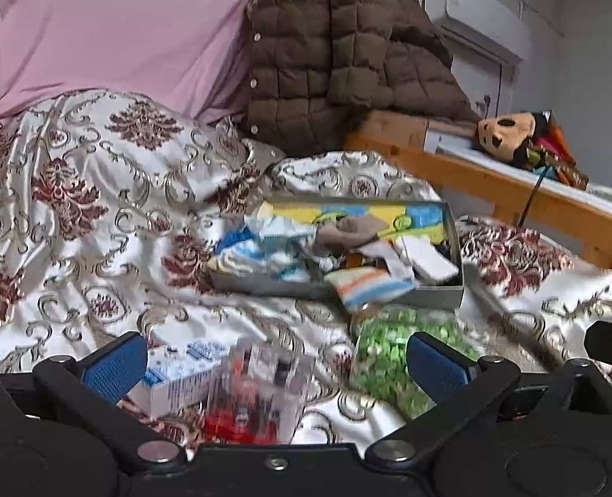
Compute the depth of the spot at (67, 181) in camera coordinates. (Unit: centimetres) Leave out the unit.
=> 62.4
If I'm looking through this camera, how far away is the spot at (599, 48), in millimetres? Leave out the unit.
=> 2114
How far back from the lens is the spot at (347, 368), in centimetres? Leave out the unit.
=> 43.1
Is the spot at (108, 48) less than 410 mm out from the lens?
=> no
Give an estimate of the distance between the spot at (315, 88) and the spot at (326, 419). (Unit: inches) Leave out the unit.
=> 35.0
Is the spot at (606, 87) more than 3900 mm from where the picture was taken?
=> no
